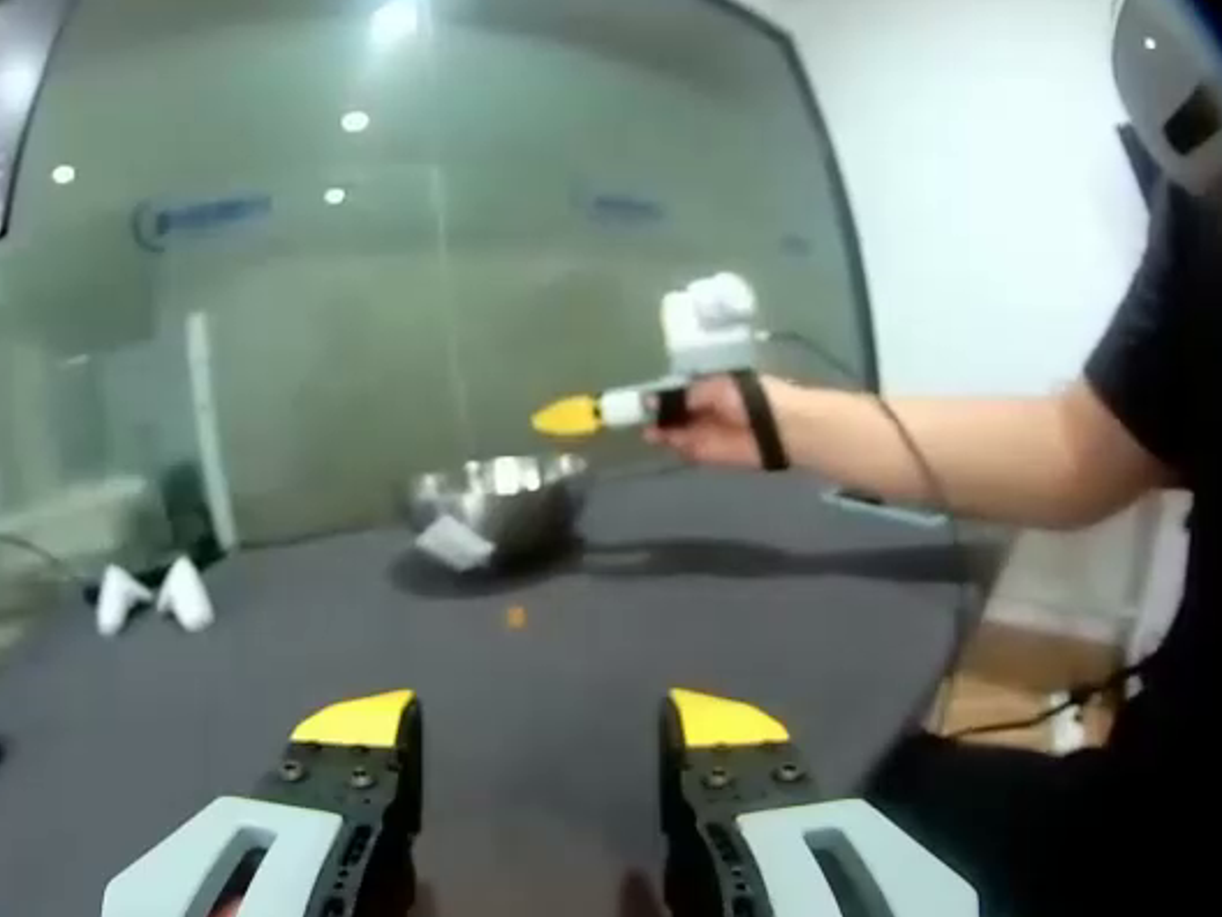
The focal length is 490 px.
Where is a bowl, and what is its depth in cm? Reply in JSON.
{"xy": [494, 508], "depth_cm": 40.3}
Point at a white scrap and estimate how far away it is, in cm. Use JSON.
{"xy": [452, 547], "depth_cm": 42.4}
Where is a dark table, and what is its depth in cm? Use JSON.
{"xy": [762, 619], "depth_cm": 29.9}
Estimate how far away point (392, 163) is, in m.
0.708
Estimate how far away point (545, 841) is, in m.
0.152
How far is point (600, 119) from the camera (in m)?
0.887
